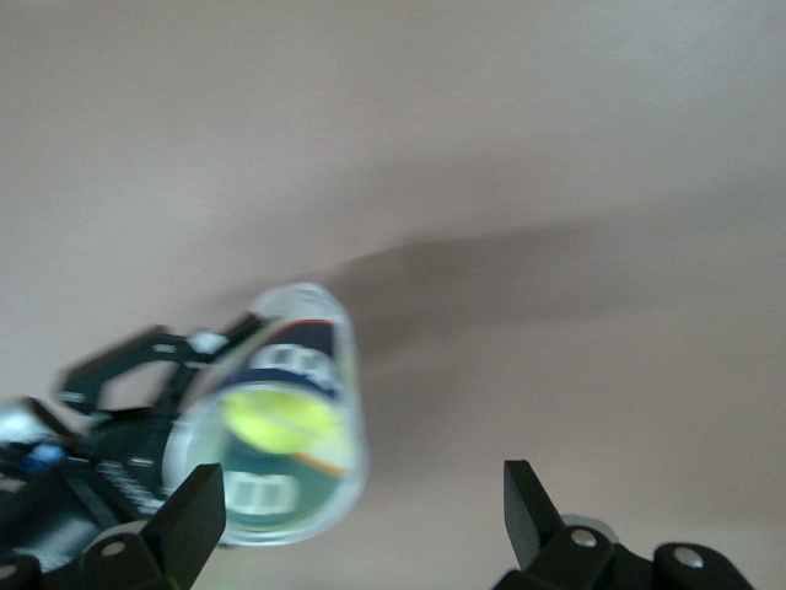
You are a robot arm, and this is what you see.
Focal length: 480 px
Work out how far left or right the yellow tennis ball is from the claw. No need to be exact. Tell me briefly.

5 cm left.

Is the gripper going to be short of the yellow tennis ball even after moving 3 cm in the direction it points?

Yes.

